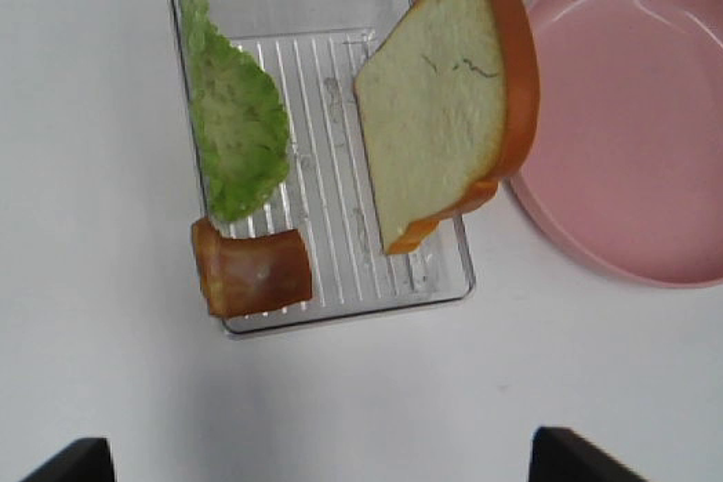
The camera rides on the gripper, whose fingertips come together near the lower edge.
Question: Could you tell me how far to the left or right the bread seen at (447, 93) is from the fingers?
Answer: 6.3 centimeters to the right.

